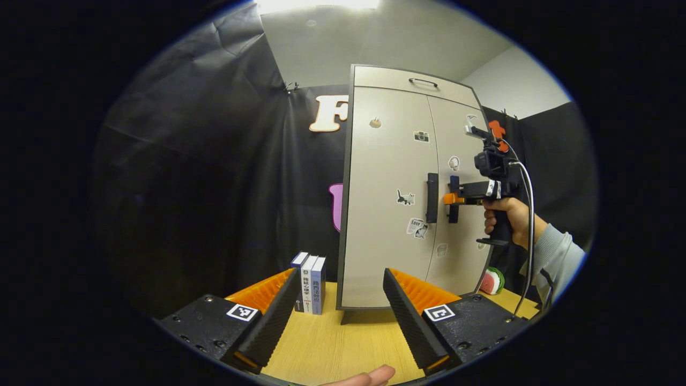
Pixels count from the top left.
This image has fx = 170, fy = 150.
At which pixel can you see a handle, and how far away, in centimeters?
(424,81), 44.4 centimetres
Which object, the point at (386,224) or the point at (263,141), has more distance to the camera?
point at (263,141)
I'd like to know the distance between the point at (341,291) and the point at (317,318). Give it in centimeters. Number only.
22.9
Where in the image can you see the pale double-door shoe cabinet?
(386,214)
